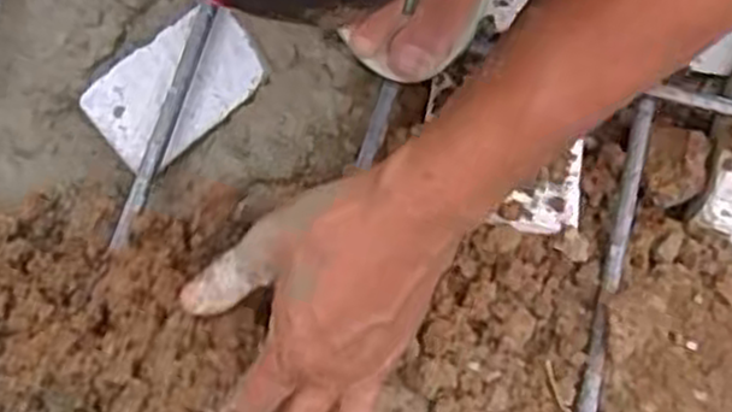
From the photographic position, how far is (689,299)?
53.5 cm

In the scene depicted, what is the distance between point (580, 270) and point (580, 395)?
72mm

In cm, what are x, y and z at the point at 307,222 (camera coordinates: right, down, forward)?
(-2.6, 0.7, 40.4)

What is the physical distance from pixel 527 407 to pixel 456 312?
0.213 ft

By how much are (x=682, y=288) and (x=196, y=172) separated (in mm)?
296

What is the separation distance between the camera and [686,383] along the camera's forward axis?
518 millimetres

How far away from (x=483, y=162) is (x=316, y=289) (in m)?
0.094

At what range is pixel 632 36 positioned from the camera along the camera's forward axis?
342 millimetres

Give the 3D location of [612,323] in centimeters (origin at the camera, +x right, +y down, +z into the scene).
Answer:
(13.3, 6.3, 52.0)

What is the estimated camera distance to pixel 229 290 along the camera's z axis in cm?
44.2

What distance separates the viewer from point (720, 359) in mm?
522

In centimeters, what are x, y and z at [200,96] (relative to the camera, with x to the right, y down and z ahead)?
(-10.7, -7.0, 57.8)

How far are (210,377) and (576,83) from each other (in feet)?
0.763

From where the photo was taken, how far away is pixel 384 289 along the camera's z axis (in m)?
0.414

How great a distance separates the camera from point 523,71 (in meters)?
0.363

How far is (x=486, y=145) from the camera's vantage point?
37.5 centimetres

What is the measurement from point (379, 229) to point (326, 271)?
3.0 centimetres

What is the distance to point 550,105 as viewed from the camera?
36.3 centimetres
